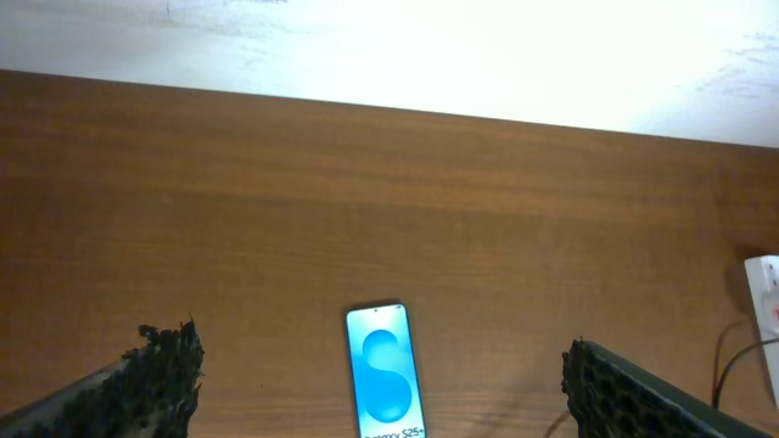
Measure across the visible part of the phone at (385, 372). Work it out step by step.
Physical span ≈ 7.2 cm
Endpoints: (353, 377), (415, 369)
Span in pixels = √((415 - 353)² + (377 - 369)²) = 63 px
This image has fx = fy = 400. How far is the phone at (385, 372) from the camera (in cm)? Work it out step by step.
Distance from the camera = focal length × physical span / span in pixels = 400 × 7.2 / 63 = 45.7 cm
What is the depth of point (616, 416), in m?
0.081
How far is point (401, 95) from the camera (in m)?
0.541
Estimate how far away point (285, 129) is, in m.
0.538
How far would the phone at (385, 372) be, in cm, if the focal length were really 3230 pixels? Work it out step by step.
Distance from the camera = focal length × physical span / span in pixels = 3230 × 7.2 / 63 = 369.1 cm
